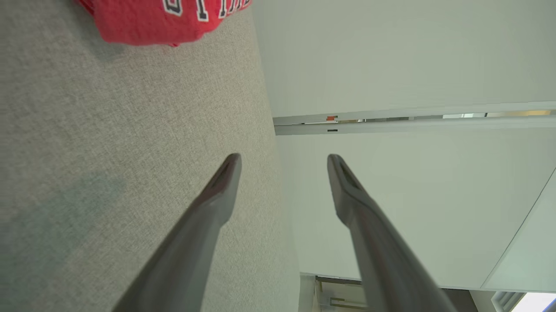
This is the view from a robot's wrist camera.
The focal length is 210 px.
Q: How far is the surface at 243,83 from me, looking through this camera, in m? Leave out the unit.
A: 0.287
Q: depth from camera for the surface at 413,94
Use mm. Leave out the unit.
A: 620
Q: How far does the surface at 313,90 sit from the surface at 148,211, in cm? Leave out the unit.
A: 61.7
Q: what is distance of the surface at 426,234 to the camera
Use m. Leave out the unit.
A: 0.837
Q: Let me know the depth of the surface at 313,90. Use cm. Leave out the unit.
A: 67.7
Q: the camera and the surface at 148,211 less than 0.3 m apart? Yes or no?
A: Yes.
